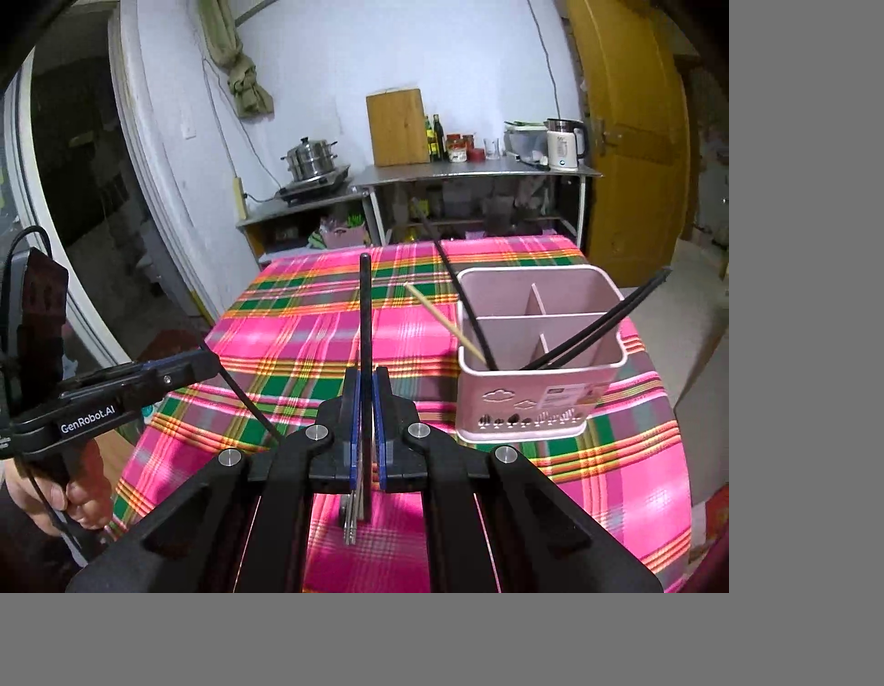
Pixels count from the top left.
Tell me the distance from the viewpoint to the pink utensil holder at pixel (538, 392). 0.6 feet
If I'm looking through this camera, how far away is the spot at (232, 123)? 4.0 feet
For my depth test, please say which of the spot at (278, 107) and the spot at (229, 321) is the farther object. the spot at (278, 107)
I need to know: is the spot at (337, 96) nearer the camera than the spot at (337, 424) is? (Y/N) N
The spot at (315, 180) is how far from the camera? 4.1 feet
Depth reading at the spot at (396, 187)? 4.6 feet
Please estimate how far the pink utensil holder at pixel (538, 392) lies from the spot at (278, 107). 6.2 feet
